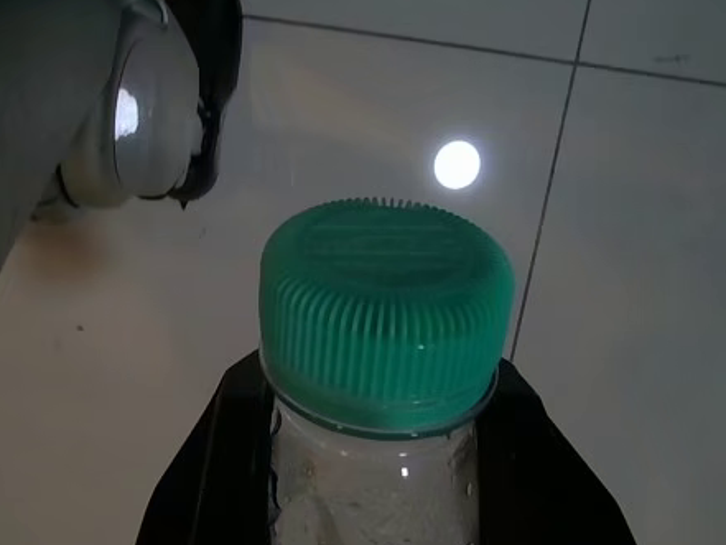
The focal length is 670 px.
Operator: At what distance from the camera does the bottle at pixel (379, 532) appear? Tell me briefly.
Robot: Approximately 84 millimeters.
Operator: What distance separates the spot at pixel (417, 312) from the bottle at pixel (379, 532)? Tell me briefly.
Robot: Around 32 millimeters, point to point.
Operator: How much further away from here is the spot at pixel (618, 76) than the spot at pixel (417, 312)? Tell me briefly.
Robot: Around 554 millimeters deeper.
Operator: Where along the depth axis is the spot at pixel (499, 153), counting from the camera? Tell me briefly.
Robot: 615 millimeters from the camera.
Operator: What's the distance to the spot at pixel (259, 93) from the camera position? Tell me briefly.
Robot: Maybe 593 millimeters.
Operator: Am I right that the spot at pixel (430, 321) is closer to the camera than the spot at pixel (93, 367), or not?
Robot: Yes
